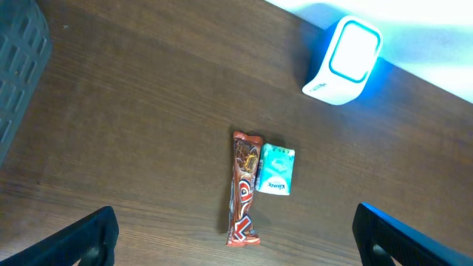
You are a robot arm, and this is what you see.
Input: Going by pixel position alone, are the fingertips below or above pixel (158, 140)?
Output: The fingertips appear below pixel (158, 140) in the picture.
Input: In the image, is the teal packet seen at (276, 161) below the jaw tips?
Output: No.
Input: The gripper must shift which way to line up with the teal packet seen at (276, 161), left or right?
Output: The teal packet seen at (276, 161)? right.
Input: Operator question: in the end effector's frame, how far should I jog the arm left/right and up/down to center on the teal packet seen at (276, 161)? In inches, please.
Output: Shift 2.4 inches to the right and 5.2 inches down.
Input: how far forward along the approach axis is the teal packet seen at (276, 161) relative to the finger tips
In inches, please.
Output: Approximately 9.8 inches.
